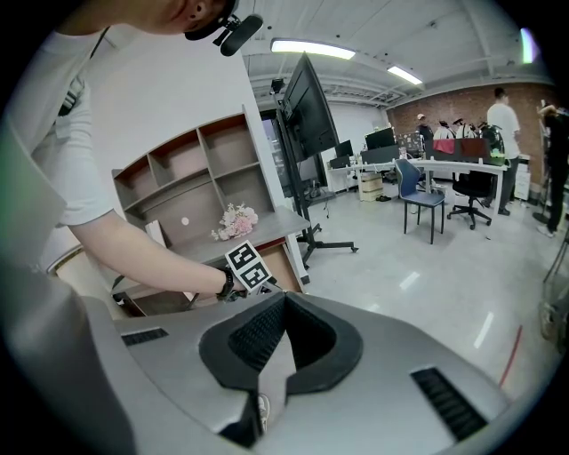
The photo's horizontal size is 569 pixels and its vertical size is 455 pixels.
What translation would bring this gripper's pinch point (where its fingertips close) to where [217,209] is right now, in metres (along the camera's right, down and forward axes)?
(-0.415, -0.148, 0.667)

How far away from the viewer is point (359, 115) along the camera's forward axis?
123.75 inches

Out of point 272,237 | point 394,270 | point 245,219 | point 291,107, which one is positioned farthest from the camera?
point 394,270

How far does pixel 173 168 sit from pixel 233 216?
57.4cm

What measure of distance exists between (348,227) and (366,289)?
1121mm

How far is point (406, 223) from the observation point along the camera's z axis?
4.030 ft

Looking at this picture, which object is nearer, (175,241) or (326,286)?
(175,241)

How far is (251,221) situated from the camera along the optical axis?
1.739 ft

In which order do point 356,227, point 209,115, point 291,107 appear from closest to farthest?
point 209,115 < point 291,107 < point 356,227

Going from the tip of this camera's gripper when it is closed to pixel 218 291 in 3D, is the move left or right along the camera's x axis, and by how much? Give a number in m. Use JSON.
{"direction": "left", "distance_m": 0.134}

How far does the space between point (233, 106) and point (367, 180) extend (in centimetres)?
268.6

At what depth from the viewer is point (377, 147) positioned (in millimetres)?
1841

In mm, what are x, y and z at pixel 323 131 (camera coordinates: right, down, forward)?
(250, -617, 770)

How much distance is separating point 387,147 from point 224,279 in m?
2.55

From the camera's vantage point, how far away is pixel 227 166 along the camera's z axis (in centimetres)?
71.8

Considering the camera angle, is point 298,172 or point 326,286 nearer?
point 326,286

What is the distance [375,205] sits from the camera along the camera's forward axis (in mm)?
2290

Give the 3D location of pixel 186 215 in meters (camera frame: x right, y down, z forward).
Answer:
(-0.626, -0.057, 0.732)

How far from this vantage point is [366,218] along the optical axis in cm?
194.2

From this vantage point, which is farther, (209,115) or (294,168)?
(294,168)

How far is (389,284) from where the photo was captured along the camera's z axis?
836 millimetres

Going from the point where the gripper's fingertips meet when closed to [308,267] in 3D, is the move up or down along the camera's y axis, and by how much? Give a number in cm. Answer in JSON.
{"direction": "down", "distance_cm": 38.1}

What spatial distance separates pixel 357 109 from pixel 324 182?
8.712 feet

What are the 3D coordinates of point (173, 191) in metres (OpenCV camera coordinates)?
(-0.682, -0.202, 0.666)

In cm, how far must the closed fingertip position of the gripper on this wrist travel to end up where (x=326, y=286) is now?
109.7

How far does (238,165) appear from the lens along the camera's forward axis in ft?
2.41

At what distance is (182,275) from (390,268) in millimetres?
1375
